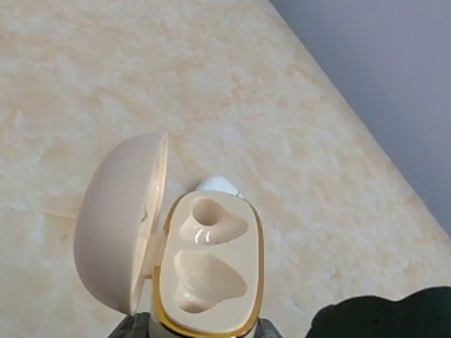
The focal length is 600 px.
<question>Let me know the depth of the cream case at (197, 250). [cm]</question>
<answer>around 12.4 cm</answer>
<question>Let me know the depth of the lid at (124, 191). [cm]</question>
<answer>around 12.0 cm</answer>
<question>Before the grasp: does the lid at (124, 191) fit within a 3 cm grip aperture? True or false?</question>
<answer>true</answer>
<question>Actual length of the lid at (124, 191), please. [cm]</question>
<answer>around 3.6 cm</answer>
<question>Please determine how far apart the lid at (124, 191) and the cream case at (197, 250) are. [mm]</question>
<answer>around 19 mm</answer>
